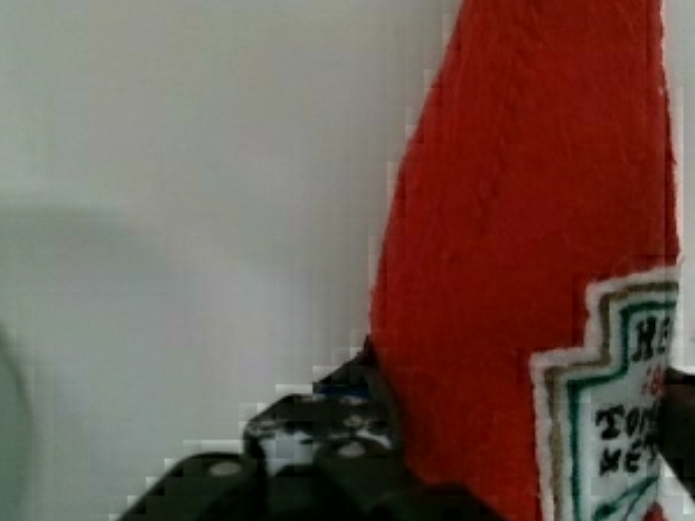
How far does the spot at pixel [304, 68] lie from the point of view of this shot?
18.5cm
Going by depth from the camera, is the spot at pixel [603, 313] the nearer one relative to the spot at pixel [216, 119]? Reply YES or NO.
YES
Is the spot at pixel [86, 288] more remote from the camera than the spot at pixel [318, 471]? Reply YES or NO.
YES
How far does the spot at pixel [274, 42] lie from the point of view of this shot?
18.4cm
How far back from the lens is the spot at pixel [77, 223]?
18.2cm
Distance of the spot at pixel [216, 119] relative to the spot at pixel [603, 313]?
10.5cm
